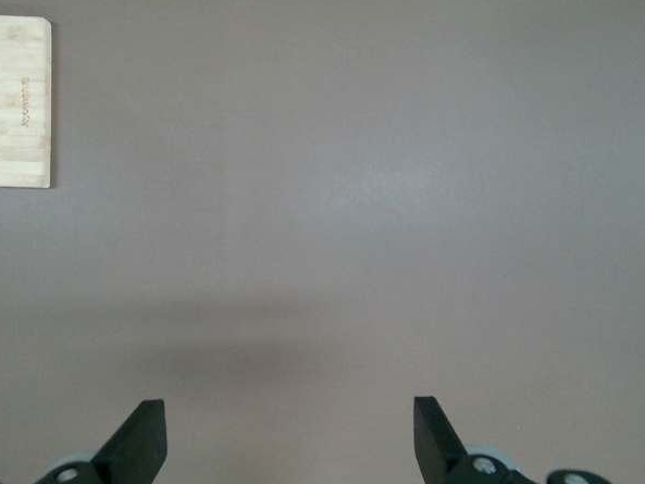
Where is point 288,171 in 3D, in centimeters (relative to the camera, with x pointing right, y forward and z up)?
(-4.9, 61.6, 10.3)

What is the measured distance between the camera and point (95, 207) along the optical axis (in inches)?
24.27

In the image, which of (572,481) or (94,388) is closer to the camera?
(572,481)

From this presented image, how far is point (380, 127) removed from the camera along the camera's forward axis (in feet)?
2.015

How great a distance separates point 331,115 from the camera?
614 millimetres

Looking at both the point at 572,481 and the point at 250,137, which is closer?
the point at 572,481

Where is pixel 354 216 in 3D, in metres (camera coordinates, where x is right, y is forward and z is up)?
(0.046, 0.617, 0.036)

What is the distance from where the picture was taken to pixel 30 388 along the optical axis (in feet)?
2.045

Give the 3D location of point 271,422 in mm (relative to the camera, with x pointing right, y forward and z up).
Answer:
(-77, 625, -272)

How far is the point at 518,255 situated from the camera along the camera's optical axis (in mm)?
619

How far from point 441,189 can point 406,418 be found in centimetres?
34.4

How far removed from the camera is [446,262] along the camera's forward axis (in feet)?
2.032

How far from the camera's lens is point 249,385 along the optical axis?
0.623m

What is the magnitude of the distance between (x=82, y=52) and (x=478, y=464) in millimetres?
720

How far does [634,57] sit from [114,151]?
767 millimetres

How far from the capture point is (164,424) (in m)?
0.162

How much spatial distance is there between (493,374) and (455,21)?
1.707 ft

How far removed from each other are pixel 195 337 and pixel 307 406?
196mm

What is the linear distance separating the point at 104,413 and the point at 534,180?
0.730 m

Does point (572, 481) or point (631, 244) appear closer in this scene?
point (572, 481)

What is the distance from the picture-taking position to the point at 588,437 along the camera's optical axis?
24.61 inches
